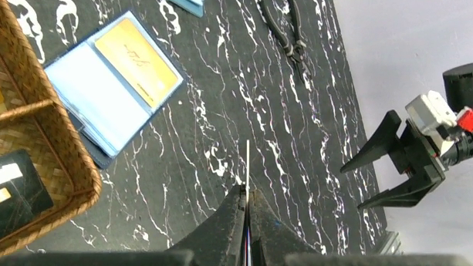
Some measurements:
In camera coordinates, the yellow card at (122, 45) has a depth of 13.7 inches.
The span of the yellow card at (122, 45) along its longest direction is 3.4 inches.
